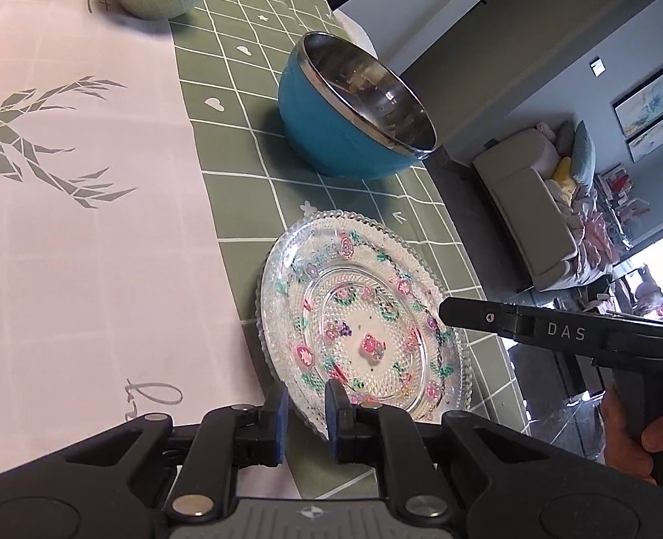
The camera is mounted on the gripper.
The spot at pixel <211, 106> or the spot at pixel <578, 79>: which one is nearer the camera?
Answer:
spot at pixel <211, 106>
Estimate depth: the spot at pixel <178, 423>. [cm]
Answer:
14.8
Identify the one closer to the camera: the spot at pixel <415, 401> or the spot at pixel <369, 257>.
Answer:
spot at pixel <415, 401>
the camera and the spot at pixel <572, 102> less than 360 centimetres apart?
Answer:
yes
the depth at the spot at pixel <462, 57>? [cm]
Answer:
231.9
